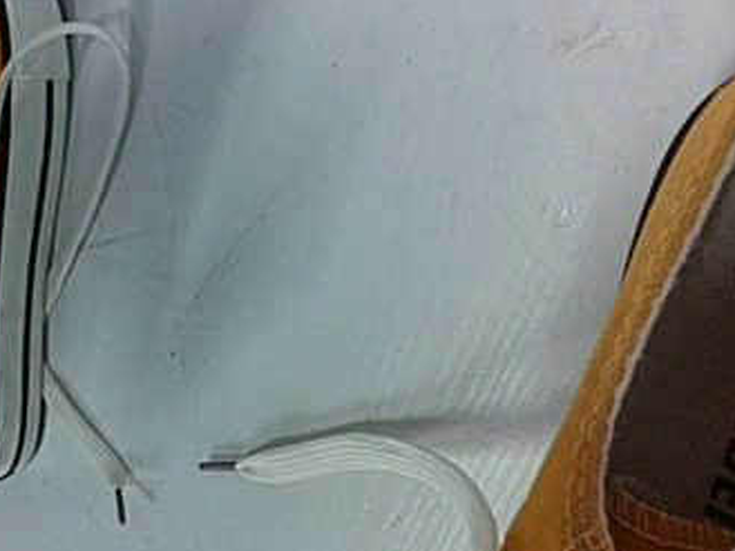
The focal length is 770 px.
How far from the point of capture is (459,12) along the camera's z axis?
0.19m

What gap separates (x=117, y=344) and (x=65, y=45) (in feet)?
0.41

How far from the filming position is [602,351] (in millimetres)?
116

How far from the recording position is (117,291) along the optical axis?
0.27m

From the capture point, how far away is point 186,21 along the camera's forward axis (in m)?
0.25

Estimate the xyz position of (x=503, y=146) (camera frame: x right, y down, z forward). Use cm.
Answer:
(3.4, -3.1, 18.4)

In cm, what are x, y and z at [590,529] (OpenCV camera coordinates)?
(3.3, 3.6, 10.5)

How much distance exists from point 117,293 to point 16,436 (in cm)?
8.2

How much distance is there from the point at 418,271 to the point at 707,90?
0.09 m

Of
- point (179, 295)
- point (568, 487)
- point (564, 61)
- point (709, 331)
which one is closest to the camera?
point (568, 487)

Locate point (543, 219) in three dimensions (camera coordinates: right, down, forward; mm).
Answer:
(42, -13, 179)

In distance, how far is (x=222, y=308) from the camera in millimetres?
240

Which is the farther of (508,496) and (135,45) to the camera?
(135,45)

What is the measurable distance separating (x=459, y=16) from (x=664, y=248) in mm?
110

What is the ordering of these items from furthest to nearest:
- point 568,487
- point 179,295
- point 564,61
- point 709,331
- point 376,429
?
1. point 179,295
2. point 376,429
3. point 564,61
4. point 709,331
5. point 568,487

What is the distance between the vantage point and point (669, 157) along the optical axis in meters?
0.16

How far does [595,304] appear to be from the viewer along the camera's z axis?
0.562 ft

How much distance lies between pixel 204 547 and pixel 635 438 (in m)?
0.16

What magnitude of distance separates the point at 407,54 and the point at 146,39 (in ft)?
0.37

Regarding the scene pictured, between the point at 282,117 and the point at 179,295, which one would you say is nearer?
the point at 282,117

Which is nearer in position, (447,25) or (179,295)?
(447,25)

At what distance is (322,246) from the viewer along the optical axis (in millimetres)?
216

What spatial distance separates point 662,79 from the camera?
162mm
